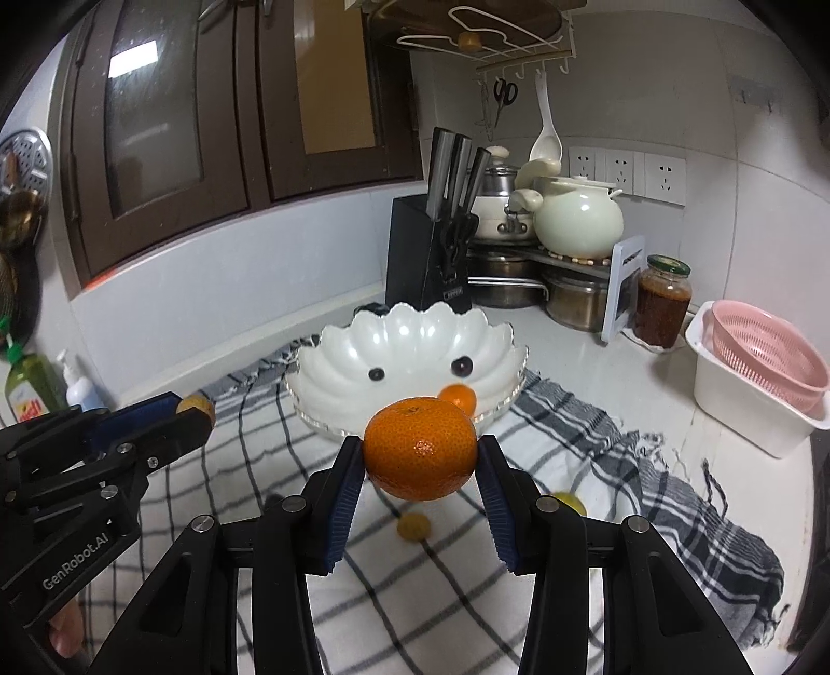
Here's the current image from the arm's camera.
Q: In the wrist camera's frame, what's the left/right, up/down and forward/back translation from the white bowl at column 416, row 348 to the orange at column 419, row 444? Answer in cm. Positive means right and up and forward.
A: 0.5, -4.4, -36.4
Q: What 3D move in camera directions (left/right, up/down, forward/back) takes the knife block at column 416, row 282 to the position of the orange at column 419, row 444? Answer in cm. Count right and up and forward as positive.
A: 0.6, -15.2, -40.1
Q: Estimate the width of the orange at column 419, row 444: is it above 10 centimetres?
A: no
